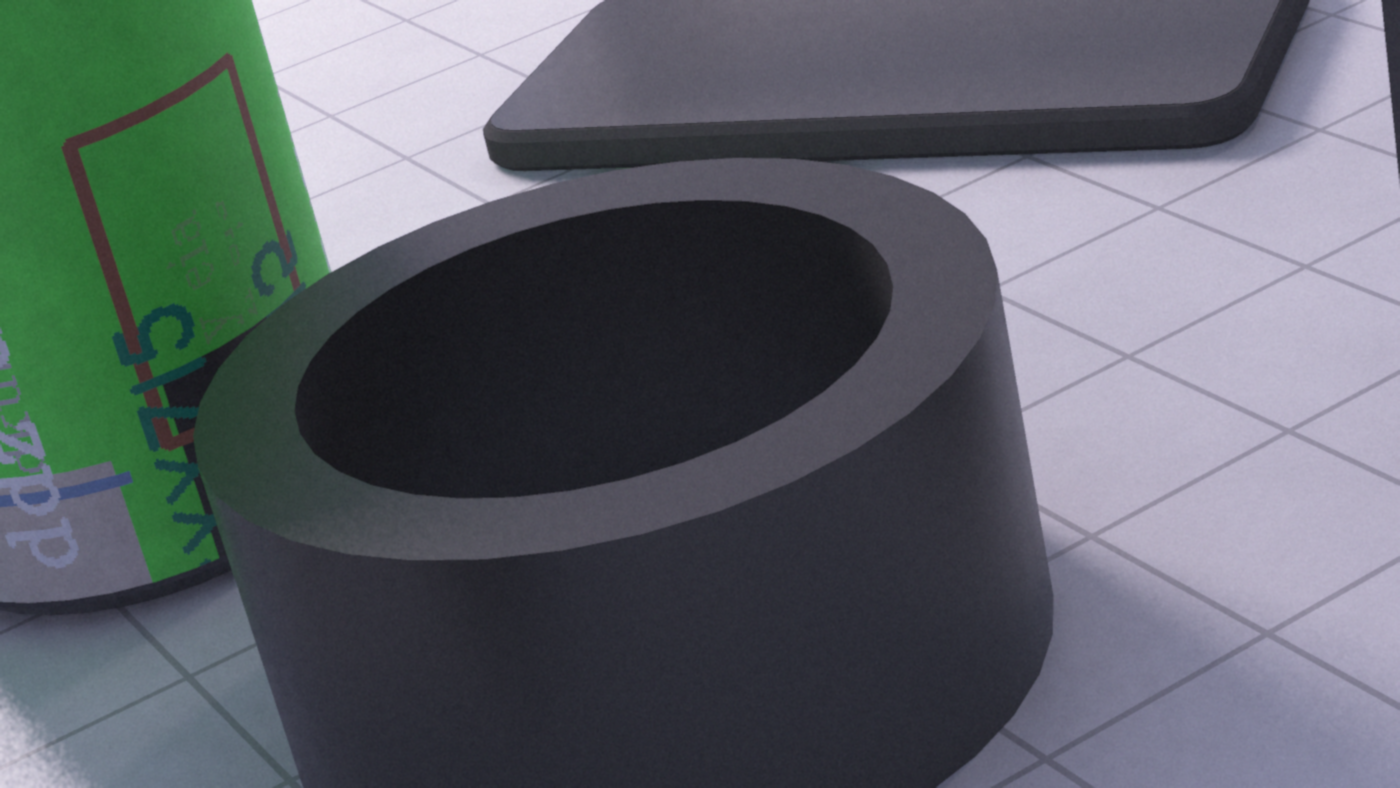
The point at (1251, 25) is at a depth of 508 millimetres.
The depth of the point at (832, 242) is 380 millimetres.
The distance separating the point at (829, 276) and the point at (1251, 25) is roughly 155 millimetres.
